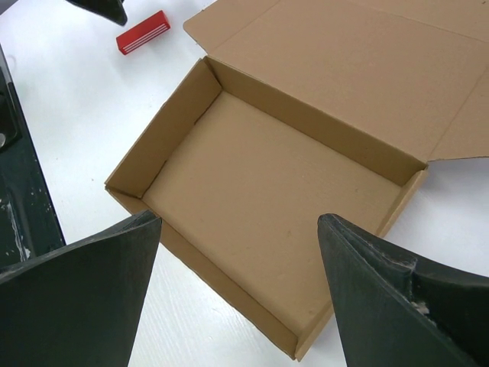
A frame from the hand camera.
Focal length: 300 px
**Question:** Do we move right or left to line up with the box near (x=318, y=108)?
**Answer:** The box near (x=318, y=108) is positioned to the gripper's right.

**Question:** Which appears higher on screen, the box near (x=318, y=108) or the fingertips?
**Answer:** In the photo, the box near (x=318, y=108) appears higher than the fingertips.

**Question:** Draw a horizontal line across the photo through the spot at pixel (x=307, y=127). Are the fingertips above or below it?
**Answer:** The fingertips appear below the spot at pixel (x=307, y=127) in the photo.

